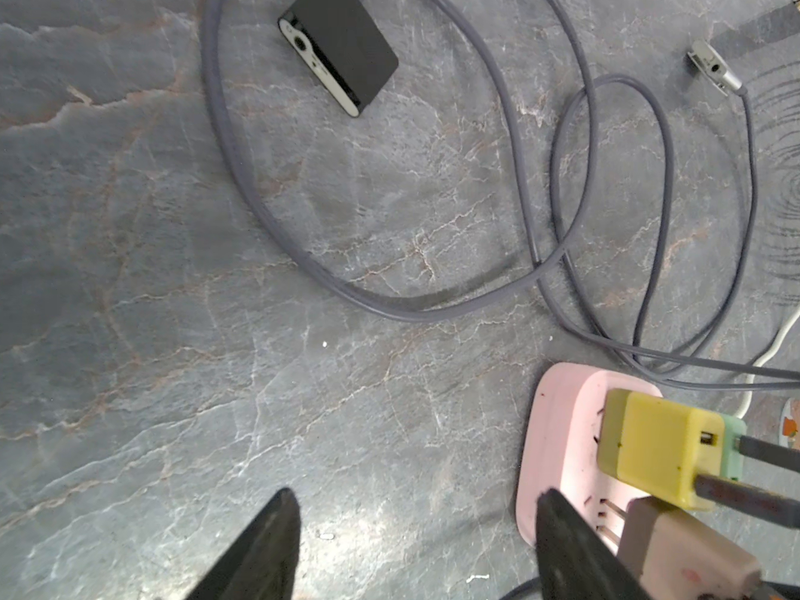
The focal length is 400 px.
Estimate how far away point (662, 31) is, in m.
0.307
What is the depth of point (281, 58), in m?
0.152
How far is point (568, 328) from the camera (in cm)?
24.2
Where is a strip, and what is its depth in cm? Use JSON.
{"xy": [559, 409], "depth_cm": 21.3}
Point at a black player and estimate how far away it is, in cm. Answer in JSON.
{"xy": [338, 53], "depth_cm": 15.0}
